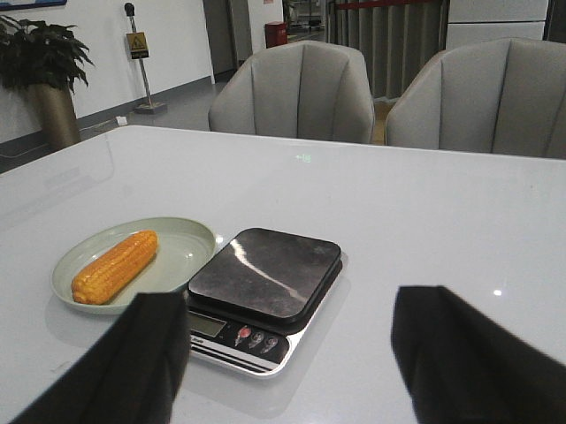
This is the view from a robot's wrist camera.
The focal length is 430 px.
How far back from the lens is the corn located at [109, 274]? -> 495 millimetres
Actual length of the corn located at [109, 274], please. -> 128 millimetres
Compared to 20 millimetres, is the corn located at [109, 274] wider? Return a boolean. -> true
Checking: how far is the corn located at [109, 274] from the plate located at [187, 243]? -> 126 millimetres
